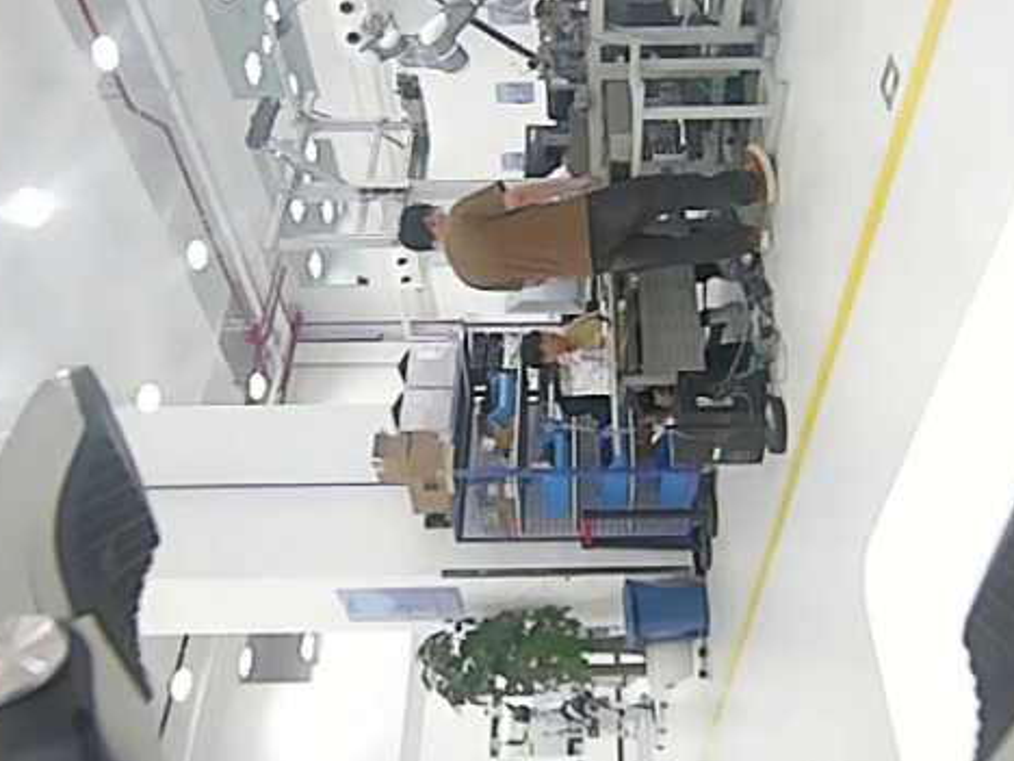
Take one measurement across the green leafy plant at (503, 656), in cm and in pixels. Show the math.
True size ≈ 108.6 cm
Edge pixels: (424, 674), (587, 638)
Apparent size = √((587 - 424)² + (674 - 638)²) = 167 px
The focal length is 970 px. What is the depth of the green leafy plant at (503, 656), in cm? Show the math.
Depth = focal length · true size / apparent size = 970 · 108.6 / 167 = 630.8 cm
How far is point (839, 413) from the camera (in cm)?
330.4
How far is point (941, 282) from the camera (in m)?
2.40
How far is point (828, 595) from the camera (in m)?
3.42
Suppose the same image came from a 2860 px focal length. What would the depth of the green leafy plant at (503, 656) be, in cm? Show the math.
Depth = focal length · true size / apparent size = 2860 · 108.6 / 167 = 1859.9 cm
